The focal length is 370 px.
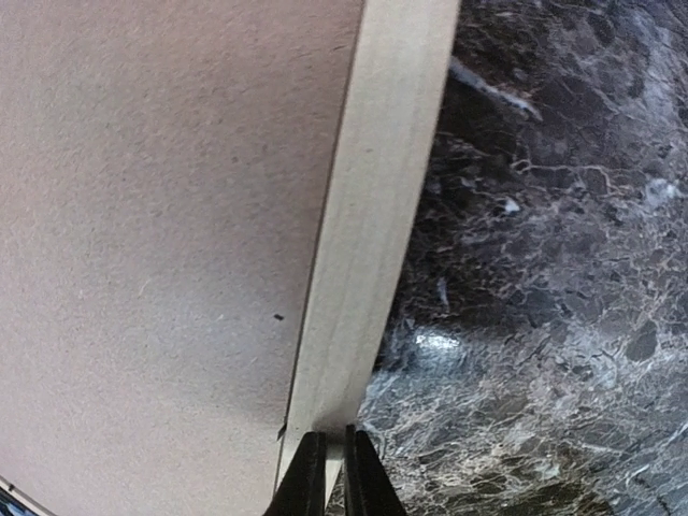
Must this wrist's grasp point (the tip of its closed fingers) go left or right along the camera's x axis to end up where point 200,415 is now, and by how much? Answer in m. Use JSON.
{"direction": "left", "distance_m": 0.043}

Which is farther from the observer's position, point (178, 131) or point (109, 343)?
point (109, 343)

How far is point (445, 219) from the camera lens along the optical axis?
0.318 ft

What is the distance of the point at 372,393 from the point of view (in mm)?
118

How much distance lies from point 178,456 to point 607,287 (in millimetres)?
160

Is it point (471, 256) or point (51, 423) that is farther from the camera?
point (51, 423)

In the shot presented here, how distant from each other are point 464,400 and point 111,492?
17.4 centimetres

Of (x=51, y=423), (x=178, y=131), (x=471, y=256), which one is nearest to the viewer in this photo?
(x=178, y=131)

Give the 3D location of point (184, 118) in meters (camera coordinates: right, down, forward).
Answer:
(-0.035, -0.033, 0.077)

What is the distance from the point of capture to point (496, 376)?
4.34 inches

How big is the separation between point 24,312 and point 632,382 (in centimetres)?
23.6

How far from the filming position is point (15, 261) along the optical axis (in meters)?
0.098

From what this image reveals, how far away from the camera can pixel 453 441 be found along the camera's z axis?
0.121 metres

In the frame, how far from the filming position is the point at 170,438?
0.367ft

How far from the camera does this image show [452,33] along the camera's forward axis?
6.4cm

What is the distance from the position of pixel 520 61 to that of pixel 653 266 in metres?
0.080

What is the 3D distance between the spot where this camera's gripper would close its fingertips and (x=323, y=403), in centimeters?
1.3

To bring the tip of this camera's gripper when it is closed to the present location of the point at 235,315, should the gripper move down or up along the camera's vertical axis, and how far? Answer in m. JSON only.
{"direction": "up", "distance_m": 0.037}

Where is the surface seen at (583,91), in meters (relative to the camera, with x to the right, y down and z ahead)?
(0.070, -0.047, 0.080)

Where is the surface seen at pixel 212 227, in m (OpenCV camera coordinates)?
(-0.029, -0.007, 0.085)

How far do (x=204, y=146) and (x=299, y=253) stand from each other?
33 millimetres

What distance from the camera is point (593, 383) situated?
0.350 ft

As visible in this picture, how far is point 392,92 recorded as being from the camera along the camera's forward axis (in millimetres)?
70

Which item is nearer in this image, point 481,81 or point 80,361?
point 481,81

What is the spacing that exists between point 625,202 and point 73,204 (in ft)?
0.538

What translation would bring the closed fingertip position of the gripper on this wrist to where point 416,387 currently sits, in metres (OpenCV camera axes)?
(0.027, -0.009, 0.021)

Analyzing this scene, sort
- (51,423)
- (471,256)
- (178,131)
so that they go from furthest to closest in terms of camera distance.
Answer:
(51,423), (471,256), (178,131)
